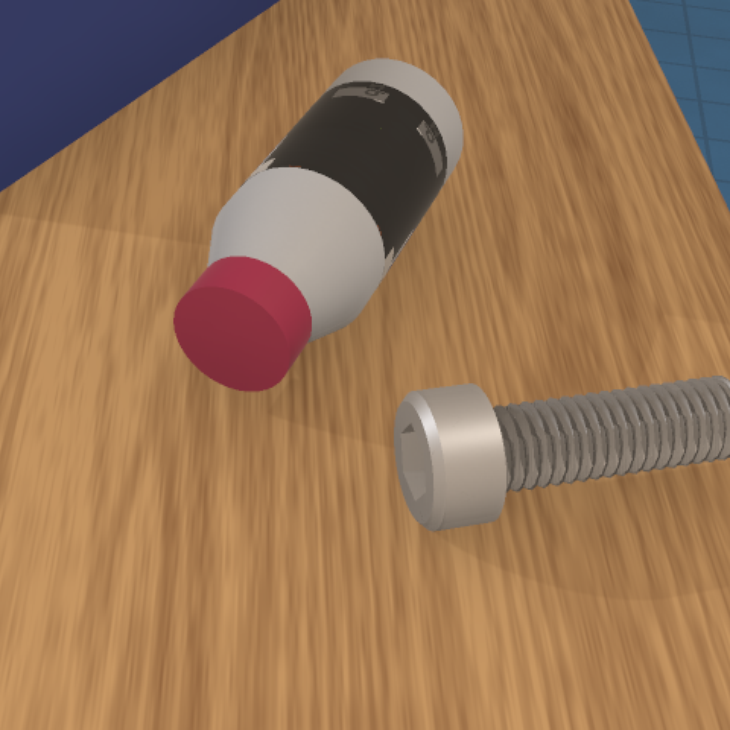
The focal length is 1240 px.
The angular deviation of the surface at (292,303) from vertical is 39°.
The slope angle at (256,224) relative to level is 27°.
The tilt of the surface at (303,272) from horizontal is 46°.
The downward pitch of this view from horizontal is 41°.
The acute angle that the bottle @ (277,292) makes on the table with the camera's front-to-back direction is 17°.
